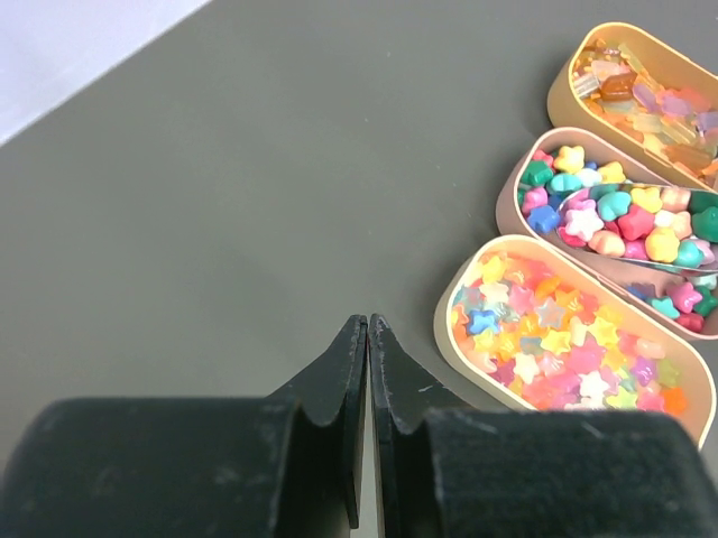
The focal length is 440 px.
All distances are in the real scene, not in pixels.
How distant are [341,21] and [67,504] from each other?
1.361ft

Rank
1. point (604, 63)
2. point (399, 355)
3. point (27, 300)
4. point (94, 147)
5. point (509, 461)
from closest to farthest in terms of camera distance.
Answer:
point (509, 461), point (399, 355), point (27, 300), point (94, 147), point (604, 63)

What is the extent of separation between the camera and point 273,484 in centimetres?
3.4

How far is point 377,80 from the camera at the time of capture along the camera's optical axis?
1.199ft

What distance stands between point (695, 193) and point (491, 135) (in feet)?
0.501

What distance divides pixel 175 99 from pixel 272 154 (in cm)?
8.7

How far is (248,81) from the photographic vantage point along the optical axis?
35.0 centimetres

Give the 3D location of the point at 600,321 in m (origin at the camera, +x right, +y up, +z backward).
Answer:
(0.169, -0.037, -0.311)

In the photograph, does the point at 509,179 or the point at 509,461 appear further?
the point at 509,179

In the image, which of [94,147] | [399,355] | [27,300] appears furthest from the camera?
[94,147]

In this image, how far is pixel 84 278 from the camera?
29.9cm

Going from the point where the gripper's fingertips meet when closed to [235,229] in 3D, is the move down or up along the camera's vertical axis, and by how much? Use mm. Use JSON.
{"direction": "up", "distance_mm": 49}

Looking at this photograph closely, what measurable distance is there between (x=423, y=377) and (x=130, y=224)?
28.9cm

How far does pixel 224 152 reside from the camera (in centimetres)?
33.3

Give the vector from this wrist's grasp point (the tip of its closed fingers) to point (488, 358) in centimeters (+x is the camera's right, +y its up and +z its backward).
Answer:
(8.4, -4.2, -15.2)

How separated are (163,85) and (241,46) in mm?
71

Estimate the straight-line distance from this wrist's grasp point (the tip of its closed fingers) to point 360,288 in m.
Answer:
0.172

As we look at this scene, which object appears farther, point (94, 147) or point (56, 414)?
point (94, 147)

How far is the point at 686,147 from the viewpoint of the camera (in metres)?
0.370

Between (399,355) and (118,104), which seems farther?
(118,104)

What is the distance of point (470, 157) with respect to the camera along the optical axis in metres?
0.359

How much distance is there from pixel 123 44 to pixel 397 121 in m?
0.220

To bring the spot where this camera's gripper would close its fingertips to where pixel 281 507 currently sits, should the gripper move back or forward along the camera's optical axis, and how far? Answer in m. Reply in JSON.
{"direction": "back", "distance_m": 0.113}

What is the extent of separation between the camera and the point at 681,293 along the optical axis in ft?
1.087

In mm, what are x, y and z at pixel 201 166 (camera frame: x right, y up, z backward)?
(-123, 78, -328)

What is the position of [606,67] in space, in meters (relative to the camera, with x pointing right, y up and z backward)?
(0.199, 0.167, -0.358)

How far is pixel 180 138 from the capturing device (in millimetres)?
332
